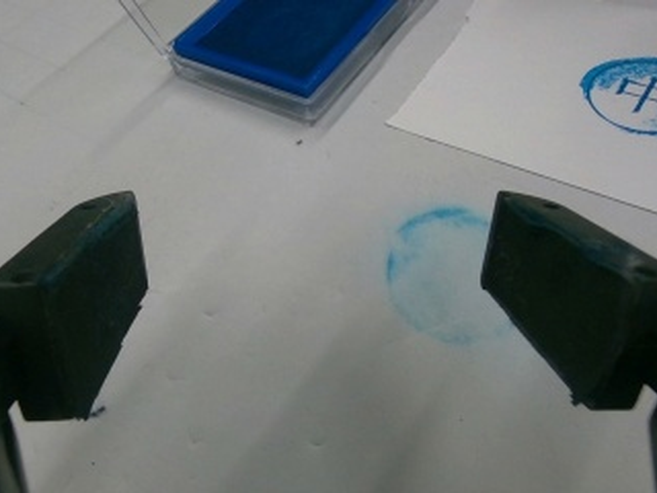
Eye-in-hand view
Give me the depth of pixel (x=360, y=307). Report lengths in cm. 14.6 centimetres
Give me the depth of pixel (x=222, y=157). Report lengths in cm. 18.9 centimetres
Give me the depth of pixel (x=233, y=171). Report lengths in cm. 18.4 centimetres
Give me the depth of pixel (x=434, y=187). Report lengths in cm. 16.7 centimetres
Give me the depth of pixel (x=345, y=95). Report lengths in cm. 19.9 centimetres
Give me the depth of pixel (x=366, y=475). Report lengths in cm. 12.1 centimetres
